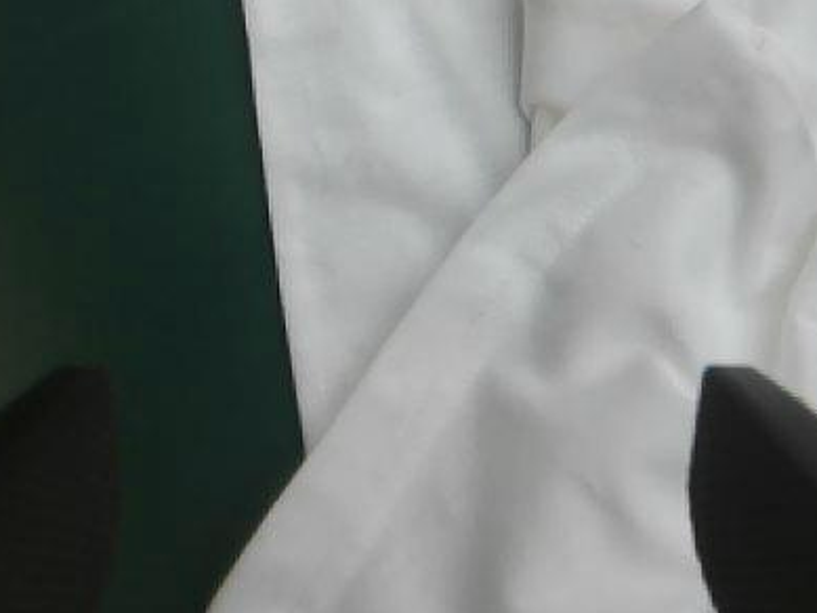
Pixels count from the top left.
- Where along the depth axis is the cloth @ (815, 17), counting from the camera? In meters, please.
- 0.254 metres
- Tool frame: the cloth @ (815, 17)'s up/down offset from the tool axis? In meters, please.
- 0.016 metres up
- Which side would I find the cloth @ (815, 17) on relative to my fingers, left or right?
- Right
